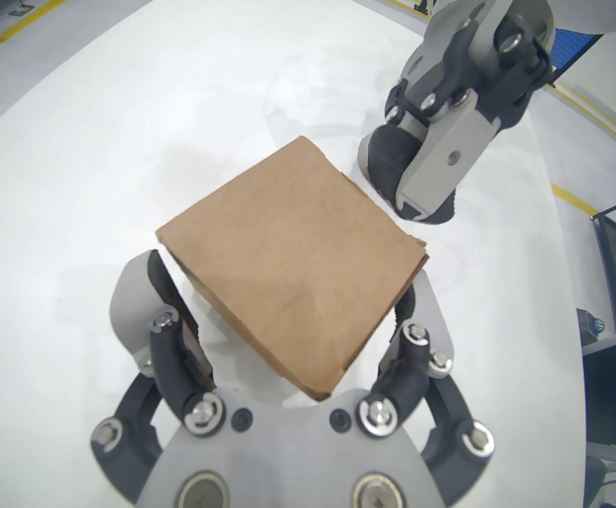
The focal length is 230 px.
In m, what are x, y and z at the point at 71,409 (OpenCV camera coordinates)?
(-0.119, 0.081, 0.112)

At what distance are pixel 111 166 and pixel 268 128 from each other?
13.3cm

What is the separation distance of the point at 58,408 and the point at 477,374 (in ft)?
0.919

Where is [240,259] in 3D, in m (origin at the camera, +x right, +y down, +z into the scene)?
(-0.019, 0.000, 0.083)

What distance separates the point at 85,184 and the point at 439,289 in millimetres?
288

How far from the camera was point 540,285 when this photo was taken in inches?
9.09

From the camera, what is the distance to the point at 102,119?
0.581 ft

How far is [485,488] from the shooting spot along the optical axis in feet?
0.475

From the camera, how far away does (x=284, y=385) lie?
142 millimetres

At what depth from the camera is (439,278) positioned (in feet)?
0.655

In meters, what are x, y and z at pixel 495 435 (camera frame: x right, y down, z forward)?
(0.155, 0.136, 0.161)

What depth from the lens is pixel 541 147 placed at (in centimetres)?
34.7

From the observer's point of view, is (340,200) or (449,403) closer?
(449,403)

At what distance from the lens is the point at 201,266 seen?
79 mm

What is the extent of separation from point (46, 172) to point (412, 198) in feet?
0.783

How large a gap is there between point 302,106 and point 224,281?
0.754 ft

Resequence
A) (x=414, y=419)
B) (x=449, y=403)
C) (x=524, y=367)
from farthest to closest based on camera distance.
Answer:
(x=524, y=367) → (x=414, y=419) → (x=449, y=403)

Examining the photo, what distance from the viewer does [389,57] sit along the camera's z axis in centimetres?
31.6

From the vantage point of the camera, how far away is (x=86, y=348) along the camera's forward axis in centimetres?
12.4

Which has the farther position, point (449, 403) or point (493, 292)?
point (493, 292)

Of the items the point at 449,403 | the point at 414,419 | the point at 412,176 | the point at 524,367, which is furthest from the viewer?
the point at 524,367

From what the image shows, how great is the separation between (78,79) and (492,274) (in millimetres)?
428

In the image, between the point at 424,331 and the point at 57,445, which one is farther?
the point at 57,445
